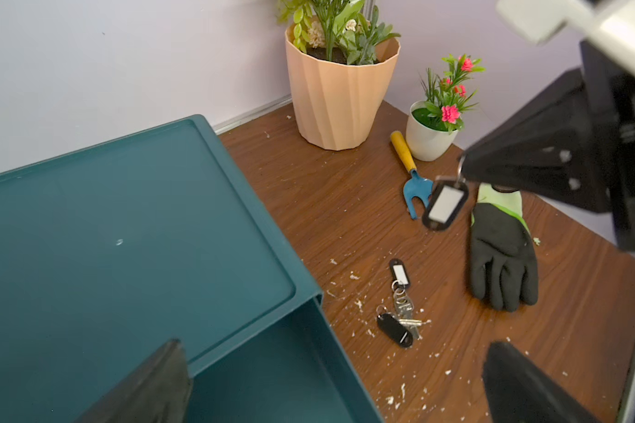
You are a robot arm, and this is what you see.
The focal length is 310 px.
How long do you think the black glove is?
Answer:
Around 158 mm
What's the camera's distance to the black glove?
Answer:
Around 474 mm
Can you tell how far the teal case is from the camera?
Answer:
Around 195 mm
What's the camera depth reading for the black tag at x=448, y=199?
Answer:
Around 224 mm
